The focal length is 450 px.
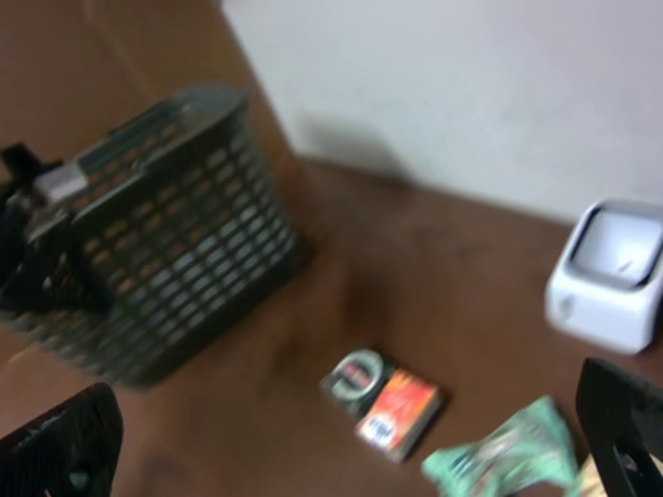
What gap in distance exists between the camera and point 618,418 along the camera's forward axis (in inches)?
3.08

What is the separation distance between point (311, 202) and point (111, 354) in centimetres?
44.0

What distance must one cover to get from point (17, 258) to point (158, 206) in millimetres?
234

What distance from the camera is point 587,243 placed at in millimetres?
436

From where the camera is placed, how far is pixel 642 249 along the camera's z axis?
40.3 cm

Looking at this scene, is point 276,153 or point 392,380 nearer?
point 392,380

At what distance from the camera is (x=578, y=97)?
1.490 feet

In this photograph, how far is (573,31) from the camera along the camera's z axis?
1.368 feet

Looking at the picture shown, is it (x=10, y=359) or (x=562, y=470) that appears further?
(x=10, y=359)

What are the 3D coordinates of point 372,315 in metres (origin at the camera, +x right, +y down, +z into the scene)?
(0.053, 0.087, 0.580)

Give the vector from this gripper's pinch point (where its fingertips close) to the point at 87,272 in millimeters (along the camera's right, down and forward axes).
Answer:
(-192, -15, 257)

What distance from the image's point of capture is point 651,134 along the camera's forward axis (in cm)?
42.2

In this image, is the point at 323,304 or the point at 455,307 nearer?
the point at 455,307

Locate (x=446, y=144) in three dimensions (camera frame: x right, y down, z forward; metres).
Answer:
(0.169, -0.152, 0.652)

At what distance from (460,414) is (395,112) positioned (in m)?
0.455

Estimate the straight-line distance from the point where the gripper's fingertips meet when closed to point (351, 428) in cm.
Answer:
40.8

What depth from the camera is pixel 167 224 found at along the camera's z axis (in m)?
0.556

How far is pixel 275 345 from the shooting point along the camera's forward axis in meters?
0.610

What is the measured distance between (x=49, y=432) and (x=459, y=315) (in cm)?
49.8

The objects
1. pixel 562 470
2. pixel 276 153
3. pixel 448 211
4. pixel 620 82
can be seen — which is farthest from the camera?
pixel 276 153

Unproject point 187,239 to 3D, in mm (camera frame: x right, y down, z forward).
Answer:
(-186, -12, 579)

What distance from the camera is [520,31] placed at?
45.7cm

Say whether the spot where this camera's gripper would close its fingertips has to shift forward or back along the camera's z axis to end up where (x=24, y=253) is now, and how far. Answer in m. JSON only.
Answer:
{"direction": "forward", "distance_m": 0.218}

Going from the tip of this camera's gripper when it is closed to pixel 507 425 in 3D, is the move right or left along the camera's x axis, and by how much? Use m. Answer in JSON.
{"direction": "right", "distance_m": 0.147}

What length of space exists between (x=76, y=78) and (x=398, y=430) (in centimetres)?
80.3

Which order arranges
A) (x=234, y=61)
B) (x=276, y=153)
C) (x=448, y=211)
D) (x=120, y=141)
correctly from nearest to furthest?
(x=448, y=211)
(x=120, y=141)
(x=234, y=61)
(x=276, y=153)

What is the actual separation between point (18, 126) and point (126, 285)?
1.470 ft
